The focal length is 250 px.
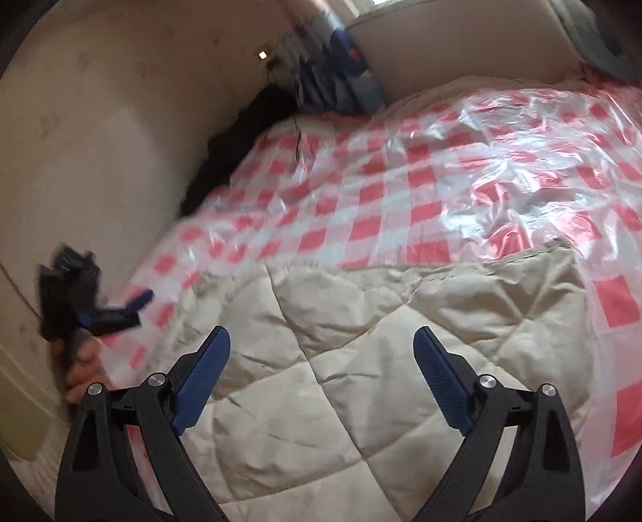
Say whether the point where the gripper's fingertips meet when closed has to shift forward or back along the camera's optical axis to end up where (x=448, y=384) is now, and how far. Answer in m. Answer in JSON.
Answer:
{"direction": "back", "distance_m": 0.055}

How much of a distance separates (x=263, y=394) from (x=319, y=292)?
13.2 centimetres

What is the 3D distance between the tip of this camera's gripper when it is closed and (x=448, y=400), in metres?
0.076

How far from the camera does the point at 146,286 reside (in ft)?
1.581

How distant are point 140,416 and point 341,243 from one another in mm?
380

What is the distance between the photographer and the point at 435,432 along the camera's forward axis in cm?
13.0

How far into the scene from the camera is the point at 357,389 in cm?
18.2

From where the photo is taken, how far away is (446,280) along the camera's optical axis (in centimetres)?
21.7

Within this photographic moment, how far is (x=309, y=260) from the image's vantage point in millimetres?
417

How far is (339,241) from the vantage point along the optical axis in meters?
0.417

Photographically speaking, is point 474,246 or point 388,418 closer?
point 388,418

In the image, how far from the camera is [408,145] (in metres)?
0.511

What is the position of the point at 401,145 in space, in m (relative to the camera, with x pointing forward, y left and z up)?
(0.523, -0.196, 0.276)

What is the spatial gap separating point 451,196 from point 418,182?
94 mm

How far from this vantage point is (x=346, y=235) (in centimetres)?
41.9

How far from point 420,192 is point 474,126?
0.856 ft

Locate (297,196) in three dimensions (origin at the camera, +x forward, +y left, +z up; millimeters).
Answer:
(629, 59, 166)

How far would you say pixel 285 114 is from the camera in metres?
0.889

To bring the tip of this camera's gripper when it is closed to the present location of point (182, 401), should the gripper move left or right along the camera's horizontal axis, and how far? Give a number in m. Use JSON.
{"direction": "left", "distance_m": 0.047}

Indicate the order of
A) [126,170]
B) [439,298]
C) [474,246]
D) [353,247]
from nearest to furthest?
[439,298] < [474,246] < [353,247] < [126,170]

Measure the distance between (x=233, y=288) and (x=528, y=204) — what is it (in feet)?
1.509

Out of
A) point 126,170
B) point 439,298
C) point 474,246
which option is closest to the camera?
point 439,298

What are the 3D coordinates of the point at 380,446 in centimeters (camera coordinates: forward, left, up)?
(14.0, -4.5, -13.6)

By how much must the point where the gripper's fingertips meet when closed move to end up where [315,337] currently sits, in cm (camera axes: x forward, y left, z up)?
(11.3, 0.5, -4.2)

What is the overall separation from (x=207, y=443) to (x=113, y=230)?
830 millimetres

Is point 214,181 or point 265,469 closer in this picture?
point 265,469

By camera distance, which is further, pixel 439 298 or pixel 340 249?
pixel 340 249
